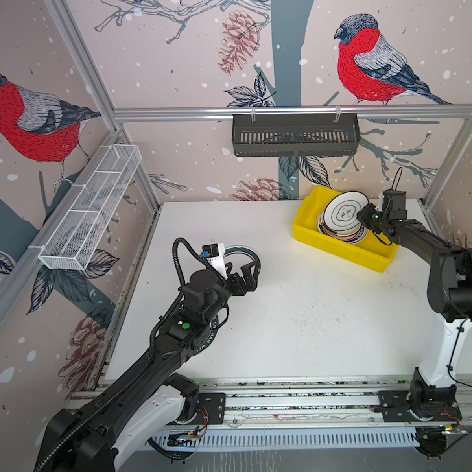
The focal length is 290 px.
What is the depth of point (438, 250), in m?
0.58
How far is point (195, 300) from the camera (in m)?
0.58
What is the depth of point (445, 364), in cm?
61.4
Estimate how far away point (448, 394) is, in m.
0.65
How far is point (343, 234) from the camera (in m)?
1.05
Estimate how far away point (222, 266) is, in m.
0.70
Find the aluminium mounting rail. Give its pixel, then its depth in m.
(299, 404), 0.763 m
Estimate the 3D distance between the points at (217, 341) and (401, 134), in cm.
96.3
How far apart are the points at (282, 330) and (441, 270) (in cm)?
52.5
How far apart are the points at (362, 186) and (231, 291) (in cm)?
76.0
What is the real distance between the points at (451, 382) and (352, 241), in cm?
52.4
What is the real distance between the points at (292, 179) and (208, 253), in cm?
63.9
